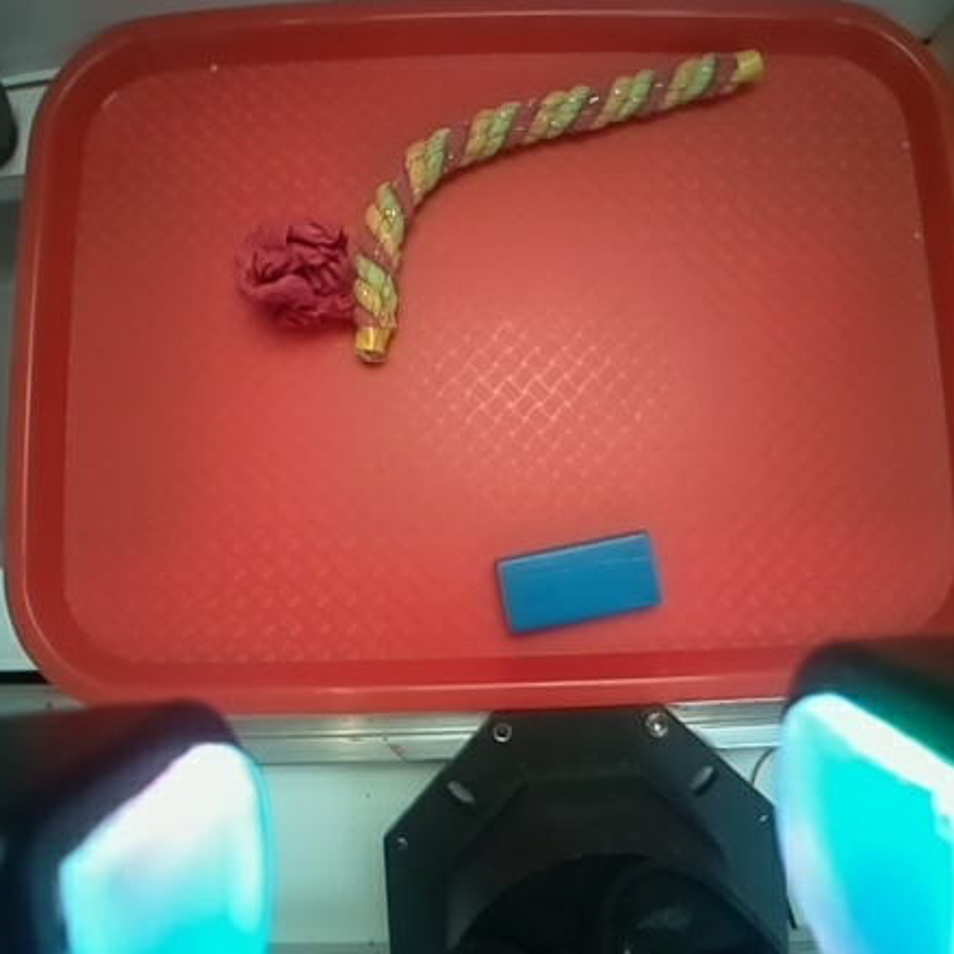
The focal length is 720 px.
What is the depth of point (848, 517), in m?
0.297
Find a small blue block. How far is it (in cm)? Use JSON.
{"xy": [579, 582], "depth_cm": 28.3}
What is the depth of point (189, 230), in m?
0.297
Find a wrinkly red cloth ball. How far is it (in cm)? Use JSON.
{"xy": [298, 272], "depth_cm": 28.3}
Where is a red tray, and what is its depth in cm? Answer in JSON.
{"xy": [738, 400], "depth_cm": 29.9}
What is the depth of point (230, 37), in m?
0.298
